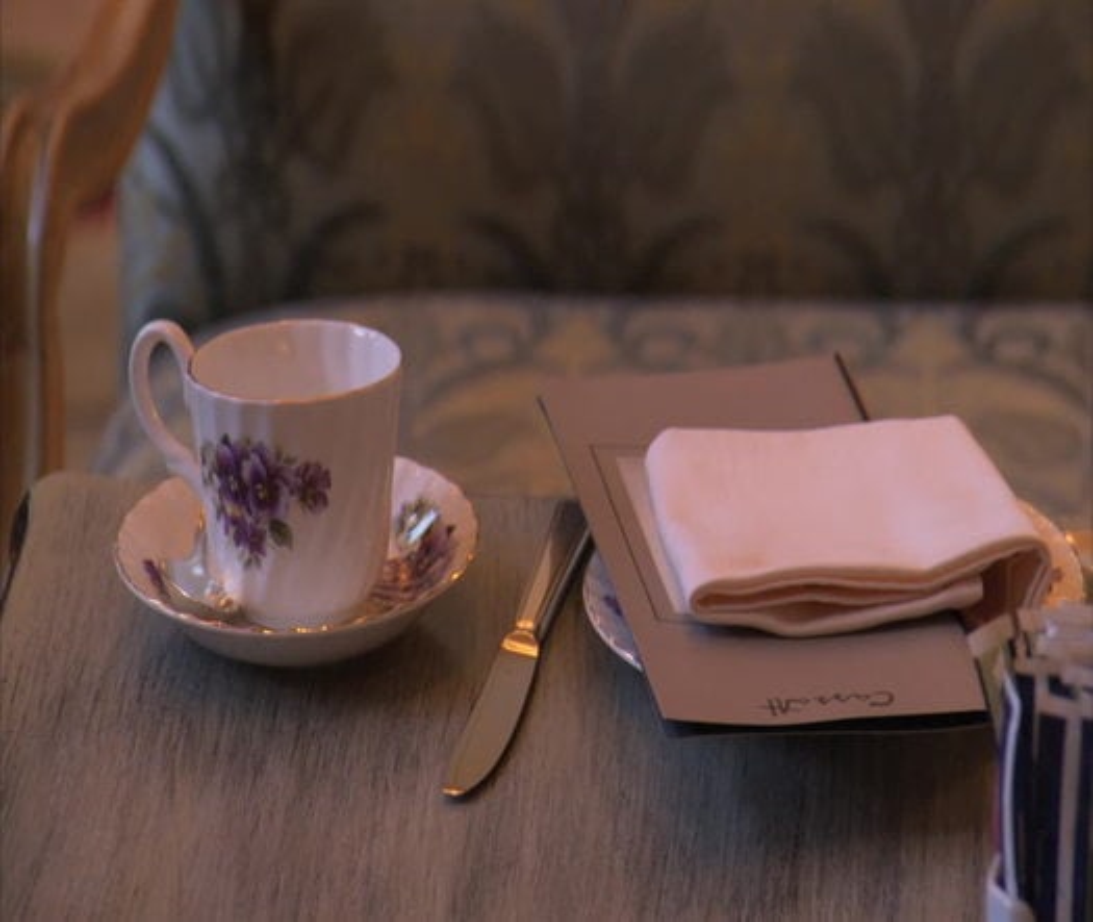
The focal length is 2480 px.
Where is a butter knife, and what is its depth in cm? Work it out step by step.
Position in the image: (519, 654)
Opposite edges: (459, 796), (579, 506)
Apparent size = √((579 - 459)² + (796 - 506)²) = 314 px
Real size ≈ 11.8 cm
Distance = focal length × real size / apparent size = 2480 × 11.8 / 314 = 93.2 cm
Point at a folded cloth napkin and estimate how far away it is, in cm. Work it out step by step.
Position in the image: (842, 525)
Opposite edges: (654, 513), (1046, 546)
Apparent size = √((1046 - 654)² + (546 - 513)²) = 393 px
Real size ≈ 14.5 cm
Distance = focal length × real size / apparent size = 2480 × 14.5 / 393 = 91.5 cm
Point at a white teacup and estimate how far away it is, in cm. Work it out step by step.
Position in the image: (284, 458)
Opposite edges: (250, 325), (327, 623)
Apparent size = √((327 - 250)² + (623 - 325)²) = 308 px
Real size ≈ 11.4 cm
Distance = focal length × real size / apparent size = 2480 × 11.4 / 308 = 91.8 cm
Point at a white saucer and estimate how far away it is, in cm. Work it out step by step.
Position in the image: (625, 639)
Opposite edges: (588, 615), (1075, 560)
Apparent size = √((1075 - 588)² + (615 - 560)²) = 490 px
Real size ≈ 18.4 cm
Distance = focal length × real size / apparent size = 2480 × 18.4 / 490 = 93.1 cm
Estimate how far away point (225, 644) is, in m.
0.913
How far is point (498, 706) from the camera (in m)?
0.909
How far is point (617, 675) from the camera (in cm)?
93.0
